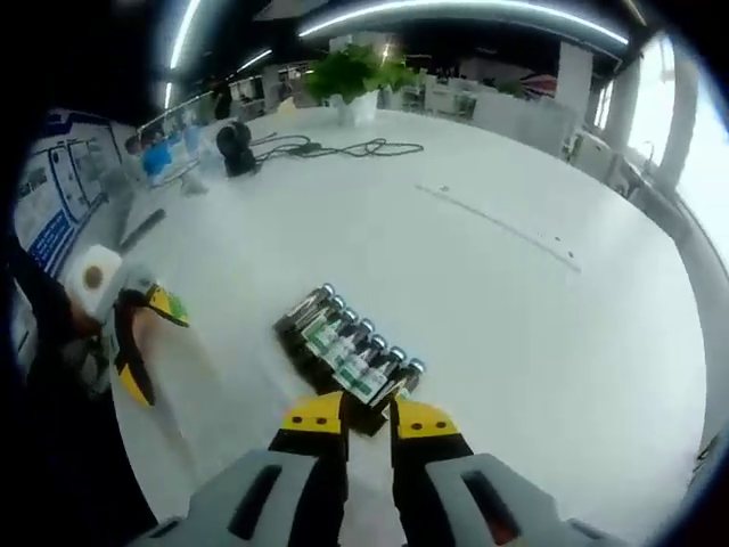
Input: I'm trying to tell which is farther from the camera, the spot at pixel column 483, row 181 or the spot at pixel column 281, row 320.
Output: The more distant is the spot at pixel column 483, row 181.
Input: What's the z-distance of the spot at pixel column 483, row 239 from the camera? (Unit: millimeters) A rough figure will do.
Output: The camera is 289 mm from the spot at pixel column 483, row 239.
Input: Which one is closer up, the spot at pixel column 554, row 150 or the spot at pixel column 318, row 316?
Output: The spot at pixel column 318, row 316, I think.
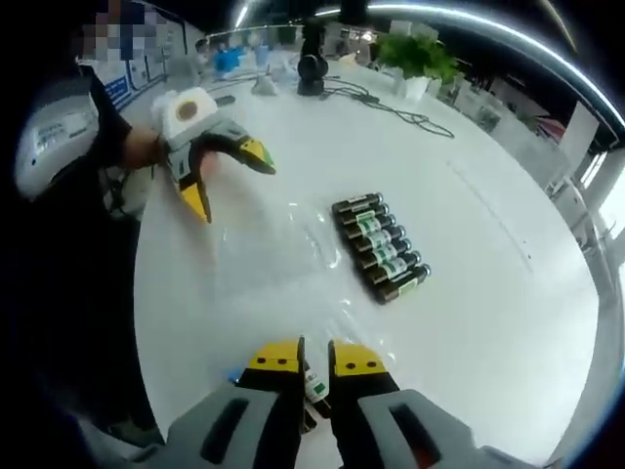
Input: I'm trying to tell which is farther from the camera, the spot at pixel column 263, row 218 or the spot at pixel column 375, row 162.
Output: The more distant is the spot at pixel column 375, row 162.
Input: What's the z-distance of the spot at pixel column 243, row 73 from the camera? (Unit: millimeters) A rough figure will do.
Output: The camera is 749 mm from the spot at pixel column 243, row 73.
Input: Which one is closer up, the spot at pixel column 445, row 89 or the spot at pixel column 391, row 340?
Output: The spot at pixel column 391, row 340, I think.
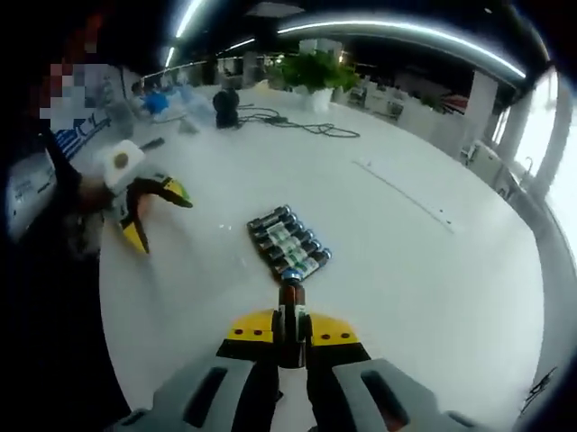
Input: I'm trying to tell which is farther from the camera, the spot at pixel column 348, row 195 or the spot at pixel column 374, row 88.
Output: The more distant is the spot at pixel column 374, row 88.
Input: What's the z-distance of the spot at pixel column 244, row 322 from the camera? (Unit: millimeters) A rough figure will do.
Output: The camera is 86 mm from the spot at pixel column 244, row 322.
Input: Which one is closer up, the spot at pixel column 253, row 173 or the spot at pixel column 144, row 270?
Output: The spot at pixel column 144, row 270, I think.
